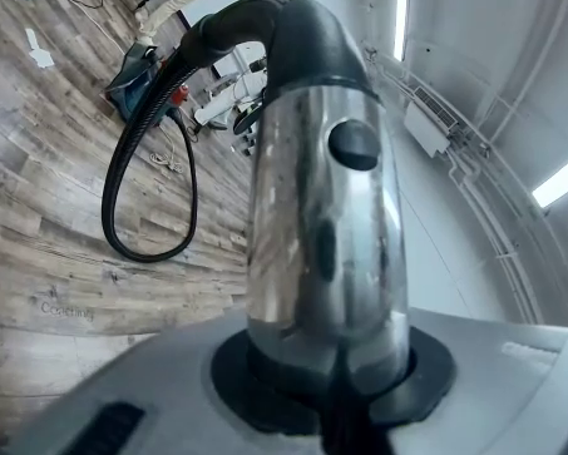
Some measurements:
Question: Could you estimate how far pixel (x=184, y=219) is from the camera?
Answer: About 129.8 centimetres from the camera.

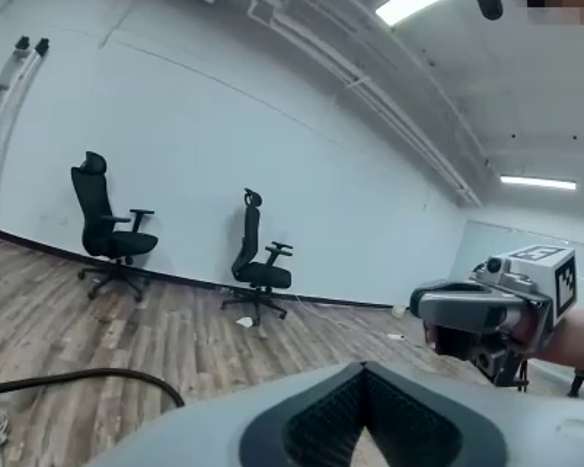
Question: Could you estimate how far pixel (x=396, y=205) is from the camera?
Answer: About 332.1 centimetres from the camera.

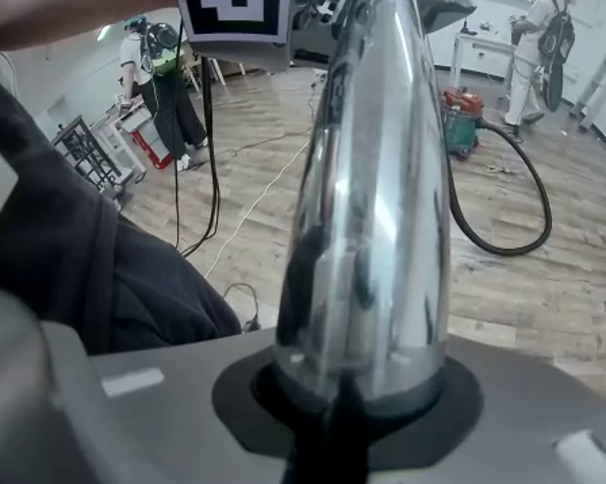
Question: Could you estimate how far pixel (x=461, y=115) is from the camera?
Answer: About 85.2 centimetres from the camera.

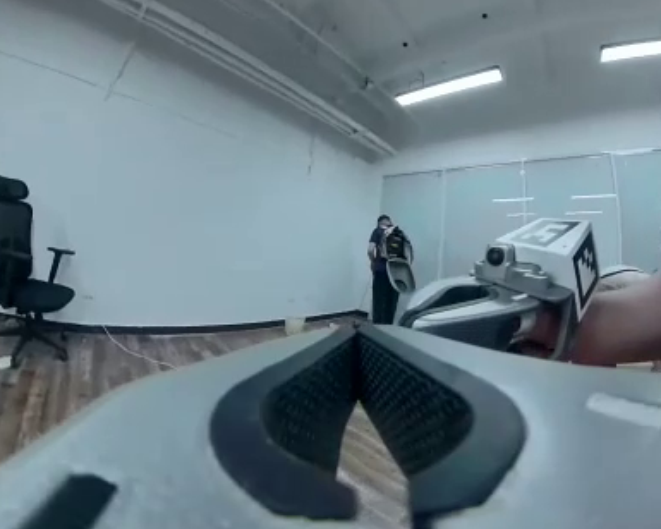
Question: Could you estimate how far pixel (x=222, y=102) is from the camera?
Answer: About 239.0 centimetres from the camera.

